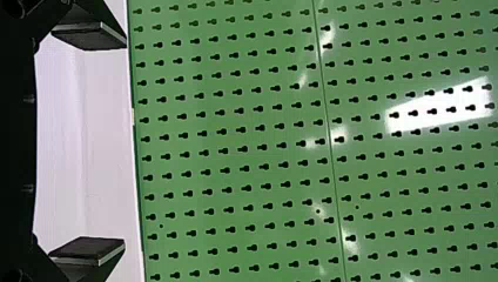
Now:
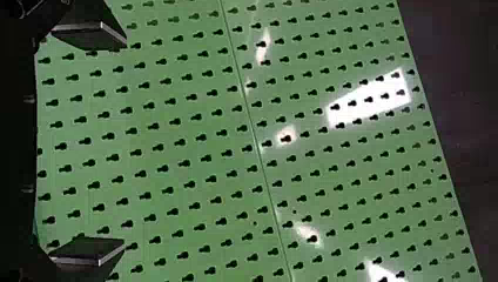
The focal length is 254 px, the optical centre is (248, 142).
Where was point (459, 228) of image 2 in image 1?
out of view
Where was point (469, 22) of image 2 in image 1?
out of view
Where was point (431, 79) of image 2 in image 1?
out of view
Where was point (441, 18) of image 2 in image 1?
out of view
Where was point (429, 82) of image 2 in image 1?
out of view
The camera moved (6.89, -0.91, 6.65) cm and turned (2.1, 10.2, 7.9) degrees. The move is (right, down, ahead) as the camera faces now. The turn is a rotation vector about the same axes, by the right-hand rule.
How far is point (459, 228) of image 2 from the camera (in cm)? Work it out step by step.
Match in image 1: out of view, so can't triangulate
Estimated depth ≈ 69.1 cm
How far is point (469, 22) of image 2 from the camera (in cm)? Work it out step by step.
Match in image 1: out of view, so can't triangulate
Estimated depth ≈ 173.8 cm
